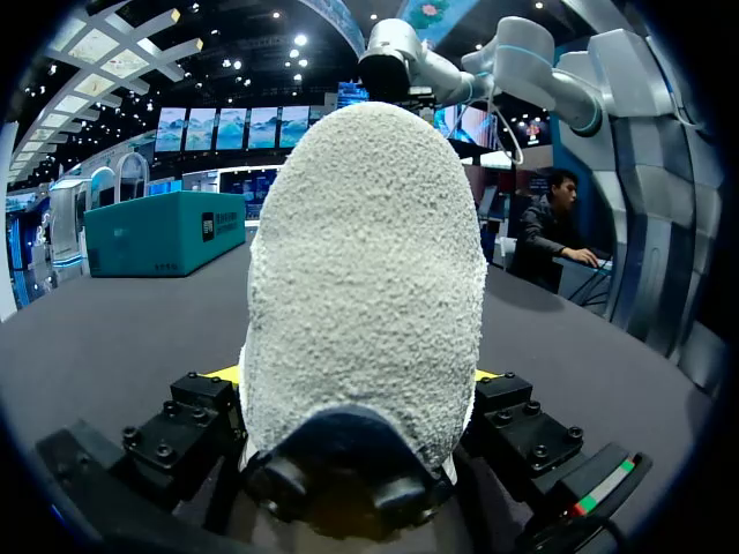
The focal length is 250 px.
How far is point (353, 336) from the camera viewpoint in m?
0.051

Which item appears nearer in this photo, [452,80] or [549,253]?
[452,80]

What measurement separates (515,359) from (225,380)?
19.9 centimetres

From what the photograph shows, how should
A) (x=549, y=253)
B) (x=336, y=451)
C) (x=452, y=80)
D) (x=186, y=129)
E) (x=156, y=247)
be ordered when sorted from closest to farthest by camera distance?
(x=336, y=451) < (x=156, y=247) < (x=452, y=80) < (x=549, y=253) < (x=186, y=129)

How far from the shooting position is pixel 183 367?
0.133 metres

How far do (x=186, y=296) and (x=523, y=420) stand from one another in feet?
1.121

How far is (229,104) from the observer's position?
3732 millimetres

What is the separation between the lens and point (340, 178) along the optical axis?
0.053 meters

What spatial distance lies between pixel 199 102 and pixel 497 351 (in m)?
6.333

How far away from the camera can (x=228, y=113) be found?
3873 millimetres

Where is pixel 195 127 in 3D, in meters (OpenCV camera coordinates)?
(-3.704, -3.320, 3.744)

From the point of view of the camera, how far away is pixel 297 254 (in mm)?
54

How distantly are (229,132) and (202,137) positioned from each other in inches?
26.01

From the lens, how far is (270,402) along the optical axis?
0.052m

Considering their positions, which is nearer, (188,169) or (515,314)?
(515,314)

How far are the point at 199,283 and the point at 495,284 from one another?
467 millimetres

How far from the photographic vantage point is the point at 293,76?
377.9cm

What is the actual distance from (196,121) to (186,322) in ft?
19.921

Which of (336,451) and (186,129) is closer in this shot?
(336,451)

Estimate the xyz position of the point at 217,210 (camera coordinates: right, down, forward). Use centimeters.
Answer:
(-30.7, -14.0, 44.3)

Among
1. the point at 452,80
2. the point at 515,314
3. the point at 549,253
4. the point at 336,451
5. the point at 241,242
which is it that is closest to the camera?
the point at 336,451

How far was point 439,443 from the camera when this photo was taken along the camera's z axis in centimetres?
5.2

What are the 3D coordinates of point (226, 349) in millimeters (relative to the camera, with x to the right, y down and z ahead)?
(-106, 57, 166)
